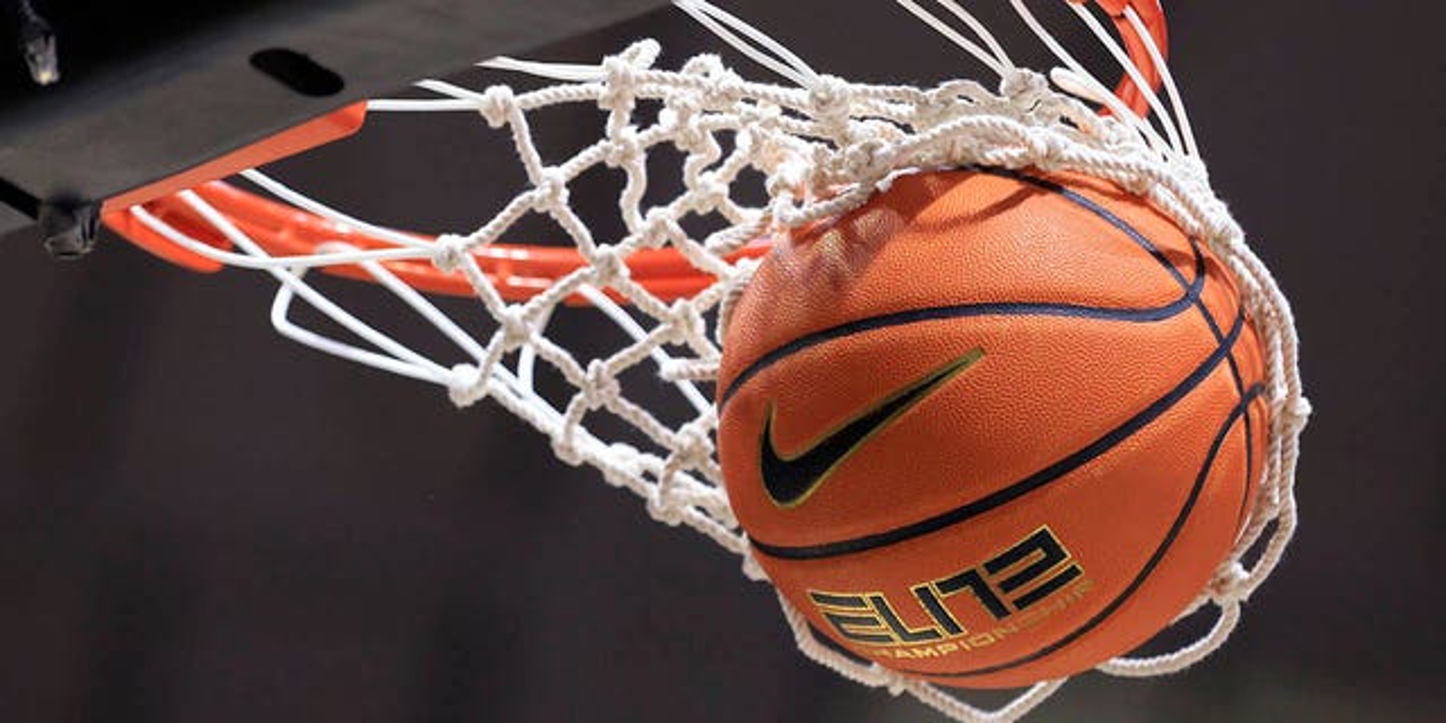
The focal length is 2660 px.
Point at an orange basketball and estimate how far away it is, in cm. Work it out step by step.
Position in the image: (990, 423)
Edge pixels: (719, 446), (1261, 401)
Size in pixels = sqrt((1261 - 719)^2 + (446 - 401)^2) = 544 px
Actual size: about 23.8 cm
Depth = focal length * actual size / size in pixels = 2660 * 23.8 / 544 = 116.4 cm
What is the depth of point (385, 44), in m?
0.964
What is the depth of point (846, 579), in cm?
118.6
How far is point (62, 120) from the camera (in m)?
1.006
